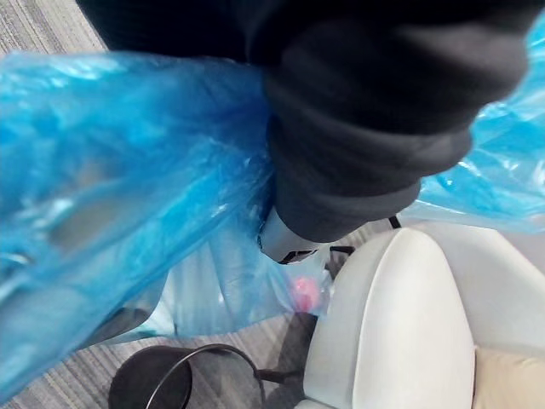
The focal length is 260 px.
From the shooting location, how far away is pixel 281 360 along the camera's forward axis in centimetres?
79.0

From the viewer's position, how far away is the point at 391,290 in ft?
2.127

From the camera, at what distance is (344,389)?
0.553 metres

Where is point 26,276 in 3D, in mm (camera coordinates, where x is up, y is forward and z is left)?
(-15, 61, 60)

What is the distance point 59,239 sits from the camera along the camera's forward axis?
6.6 centimetres

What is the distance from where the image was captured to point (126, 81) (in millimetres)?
66

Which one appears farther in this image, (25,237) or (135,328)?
(135,328)

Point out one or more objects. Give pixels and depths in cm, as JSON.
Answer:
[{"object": "bag", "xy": [127, 170], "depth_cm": 7.3}]

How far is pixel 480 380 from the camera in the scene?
0.746m

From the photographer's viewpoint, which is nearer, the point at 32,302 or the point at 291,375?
the point at 32,302

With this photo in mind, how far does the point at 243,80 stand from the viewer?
0.074 m

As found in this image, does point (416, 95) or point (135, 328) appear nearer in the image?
point (416, 95)

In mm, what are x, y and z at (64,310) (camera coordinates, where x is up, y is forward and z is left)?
(-25, 66, 56)

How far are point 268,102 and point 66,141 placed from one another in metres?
0.051

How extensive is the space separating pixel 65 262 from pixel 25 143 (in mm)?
30

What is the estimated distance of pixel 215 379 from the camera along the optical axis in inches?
26.68

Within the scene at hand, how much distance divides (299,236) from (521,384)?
1021 mm
